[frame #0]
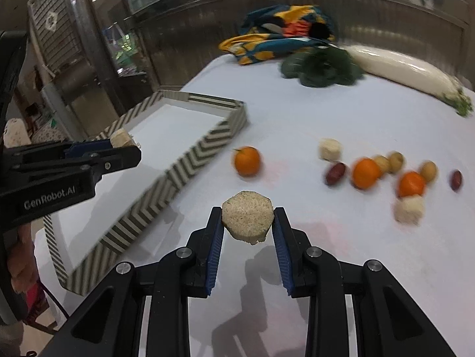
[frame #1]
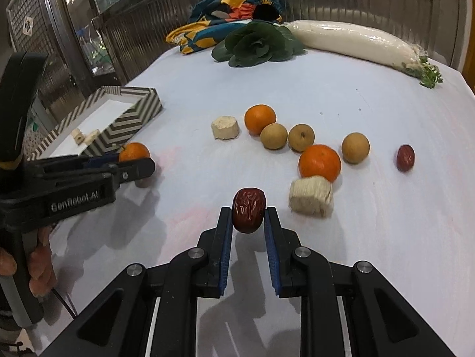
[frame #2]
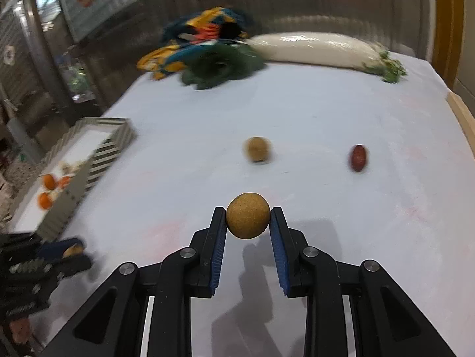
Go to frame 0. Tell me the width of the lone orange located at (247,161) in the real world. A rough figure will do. 32 mm, roughly.
